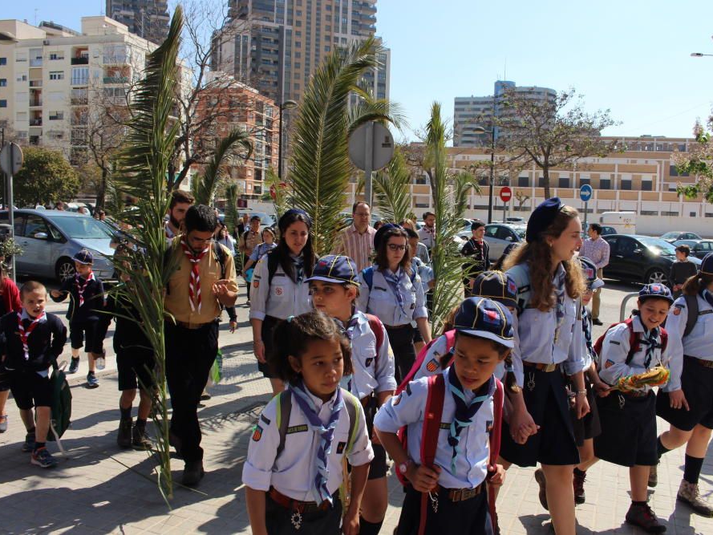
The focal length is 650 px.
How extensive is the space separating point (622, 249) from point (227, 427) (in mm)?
15805

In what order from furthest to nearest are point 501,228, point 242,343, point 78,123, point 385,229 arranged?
point 78,123, point 501,228, point 242,343, point 385,229

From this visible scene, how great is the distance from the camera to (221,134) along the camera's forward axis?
2211cm

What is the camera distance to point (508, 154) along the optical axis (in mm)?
38176

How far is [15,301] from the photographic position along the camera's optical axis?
18.1ft

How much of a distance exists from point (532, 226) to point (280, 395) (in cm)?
176

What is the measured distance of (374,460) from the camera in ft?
10.9

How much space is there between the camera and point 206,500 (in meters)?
4.32

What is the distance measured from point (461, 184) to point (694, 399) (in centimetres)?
468

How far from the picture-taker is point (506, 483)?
15.8 ft

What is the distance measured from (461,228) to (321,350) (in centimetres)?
502

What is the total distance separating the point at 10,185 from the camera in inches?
442

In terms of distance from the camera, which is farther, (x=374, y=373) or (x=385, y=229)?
(x=385, y=229)

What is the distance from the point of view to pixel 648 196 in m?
72.3

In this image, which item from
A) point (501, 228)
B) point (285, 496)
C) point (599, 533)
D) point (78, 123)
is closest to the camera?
point (285, 496)

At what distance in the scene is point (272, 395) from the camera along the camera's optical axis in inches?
270

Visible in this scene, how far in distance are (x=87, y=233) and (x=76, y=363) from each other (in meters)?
7.93

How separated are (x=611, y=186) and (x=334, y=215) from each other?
2972 inches

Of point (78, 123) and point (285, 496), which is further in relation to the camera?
point (78, 123)

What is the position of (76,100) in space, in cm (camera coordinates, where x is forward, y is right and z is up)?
(3751, -1609, 959)

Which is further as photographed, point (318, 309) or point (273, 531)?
point (318, 309)

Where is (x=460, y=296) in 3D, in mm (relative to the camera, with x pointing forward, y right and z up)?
(7626, 1237, -342)

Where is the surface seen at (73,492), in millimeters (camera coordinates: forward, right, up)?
(4389, -1904, -1516)
